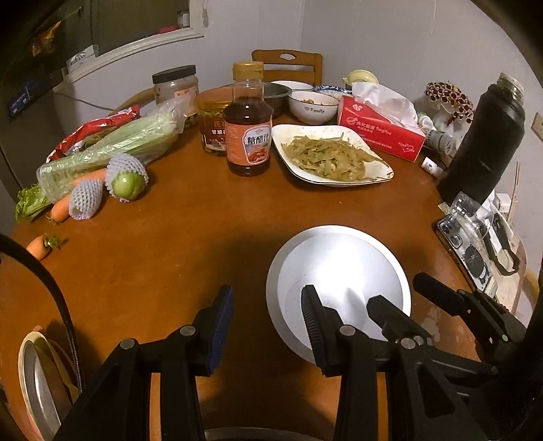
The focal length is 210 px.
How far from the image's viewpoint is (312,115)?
35.5 centimetres

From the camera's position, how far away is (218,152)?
29.9cm

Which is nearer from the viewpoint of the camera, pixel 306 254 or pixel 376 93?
pixel 306 254

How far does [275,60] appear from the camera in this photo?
0.799 metres

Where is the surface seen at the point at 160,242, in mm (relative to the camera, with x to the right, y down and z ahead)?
(-121, 6, 208)

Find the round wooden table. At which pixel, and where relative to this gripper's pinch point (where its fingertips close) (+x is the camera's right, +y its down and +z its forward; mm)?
[204,237], offset (-69, -34, 84)

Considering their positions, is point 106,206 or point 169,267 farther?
point 106,206

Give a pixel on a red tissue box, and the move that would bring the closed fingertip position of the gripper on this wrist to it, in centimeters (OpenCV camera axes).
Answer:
(380,131), offset (20.7, -23.2, 18.1)

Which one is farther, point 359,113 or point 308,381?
point 359,113

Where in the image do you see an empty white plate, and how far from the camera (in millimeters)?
(339, 271), 166 millimeters

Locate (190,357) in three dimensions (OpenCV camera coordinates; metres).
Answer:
(-0.031, 0.047, 0.067)

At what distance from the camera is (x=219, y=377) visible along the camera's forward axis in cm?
13.6

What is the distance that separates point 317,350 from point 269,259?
131 millimetres

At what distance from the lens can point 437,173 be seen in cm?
30.6

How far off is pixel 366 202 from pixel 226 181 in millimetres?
192

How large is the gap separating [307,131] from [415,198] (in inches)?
8.49

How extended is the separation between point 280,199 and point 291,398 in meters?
0.213

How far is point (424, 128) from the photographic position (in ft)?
1.193

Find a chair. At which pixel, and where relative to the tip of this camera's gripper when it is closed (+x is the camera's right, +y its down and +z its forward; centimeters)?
[288, 60], offset (10.6, -98.9, 69.0)

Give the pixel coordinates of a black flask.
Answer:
(485, 142)

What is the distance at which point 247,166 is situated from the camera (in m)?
0.260

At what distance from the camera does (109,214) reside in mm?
228

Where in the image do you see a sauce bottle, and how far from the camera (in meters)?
(248, 126), 0.214 meters
